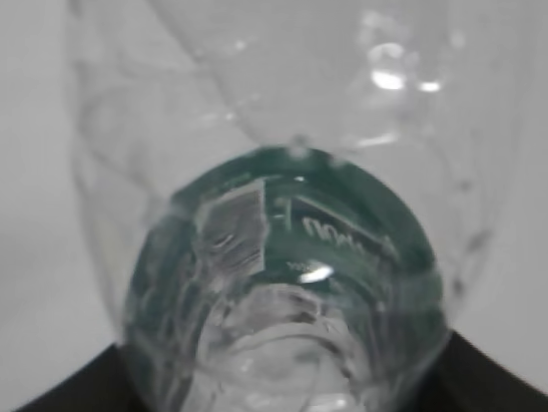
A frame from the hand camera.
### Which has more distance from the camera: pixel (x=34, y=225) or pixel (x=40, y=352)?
pixel (x=34, y=225)

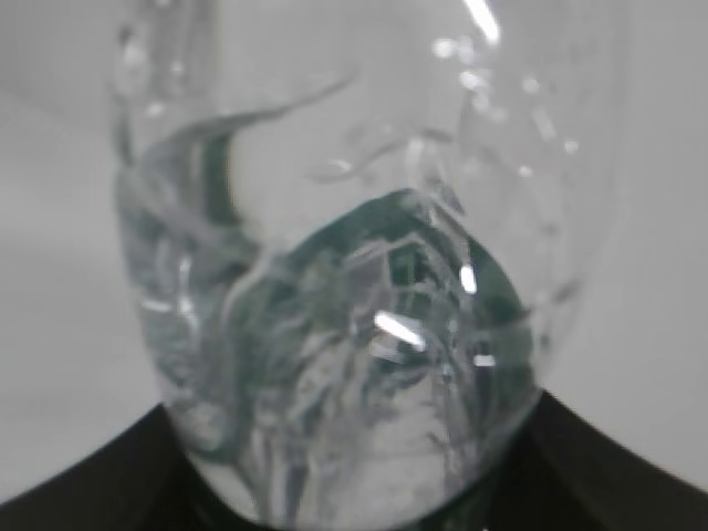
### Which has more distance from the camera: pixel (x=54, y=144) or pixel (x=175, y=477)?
pixel (x=54, y=144)

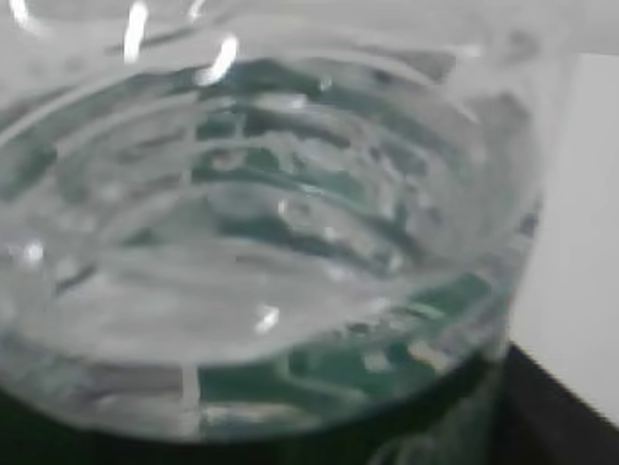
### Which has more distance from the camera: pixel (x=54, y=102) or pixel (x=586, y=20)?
pixel (x=586, y=20)

